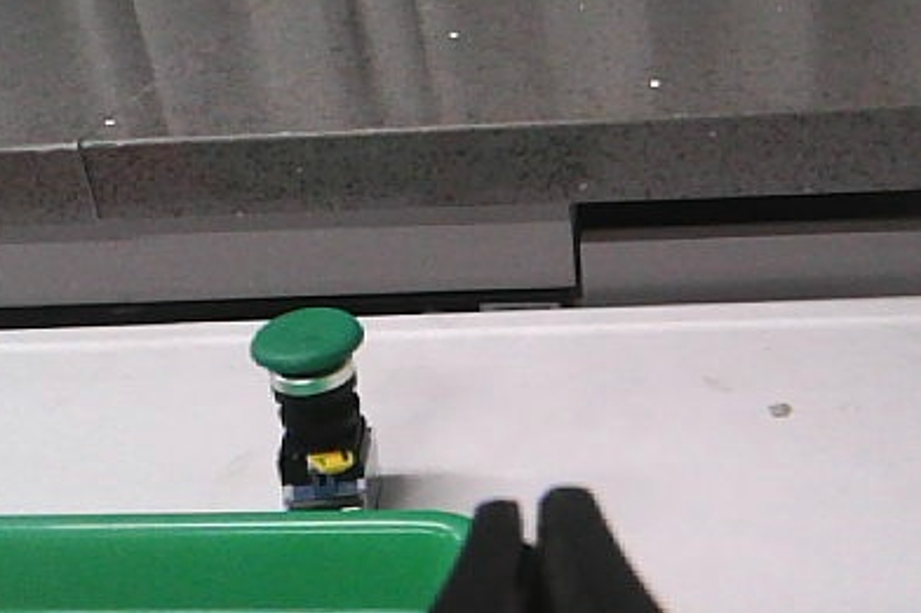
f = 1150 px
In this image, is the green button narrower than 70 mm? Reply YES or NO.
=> YES
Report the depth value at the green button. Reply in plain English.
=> The green button lies at roughly 389 mm from the camera.
